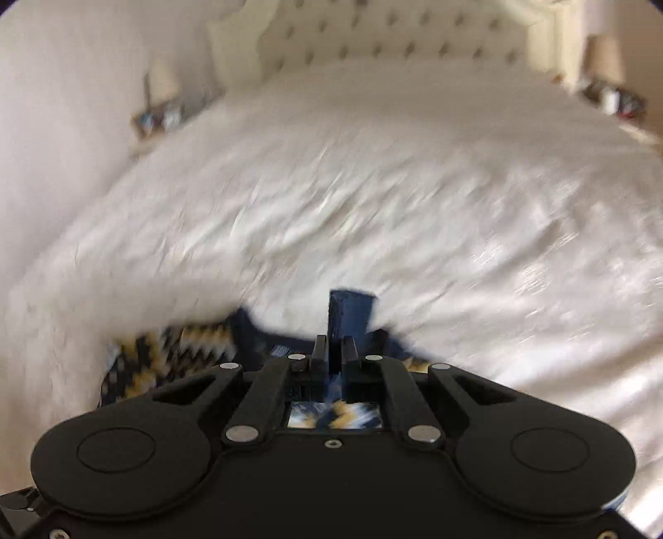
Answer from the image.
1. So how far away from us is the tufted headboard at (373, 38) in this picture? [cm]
107.2
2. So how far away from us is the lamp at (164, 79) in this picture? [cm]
124.3
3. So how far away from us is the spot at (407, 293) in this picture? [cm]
34.4
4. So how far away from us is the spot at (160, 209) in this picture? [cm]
58.9
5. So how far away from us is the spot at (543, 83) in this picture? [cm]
86.3
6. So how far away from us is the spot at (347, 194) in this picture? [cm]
51.5
